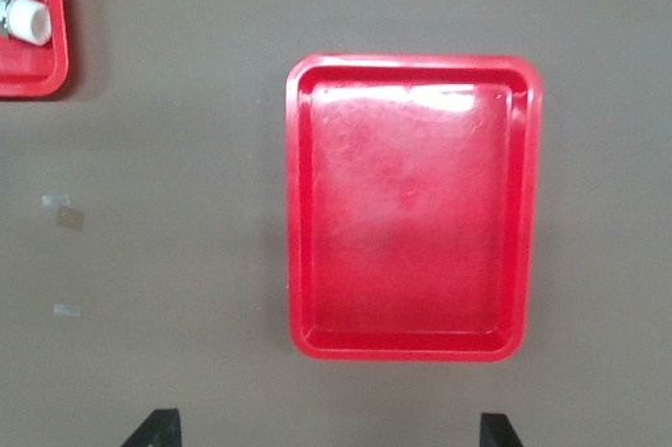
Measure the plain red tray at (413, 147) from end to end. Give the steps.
Actual size ≈ 32.8 cm
Endpoints: (414, 55), (414, 359)
Apparent size = 359 - 55 = 304 px
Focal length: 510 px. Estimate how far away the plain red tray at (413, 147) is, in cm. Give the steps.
Distance from the camera = focal length · actual size / apparent size = 510 · 32.8 / 304 = 55.0 cm
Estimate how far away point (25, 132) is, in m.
0.564
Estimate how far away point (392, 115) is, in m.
0.555
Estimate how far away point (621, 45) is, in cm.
53.9
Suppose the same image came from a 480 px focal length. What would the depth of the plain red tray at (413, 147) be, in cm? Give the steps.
Distance from the camera = focal length · actual size / apparent size = 480 · 32.8 / 304 = 51.8 cm
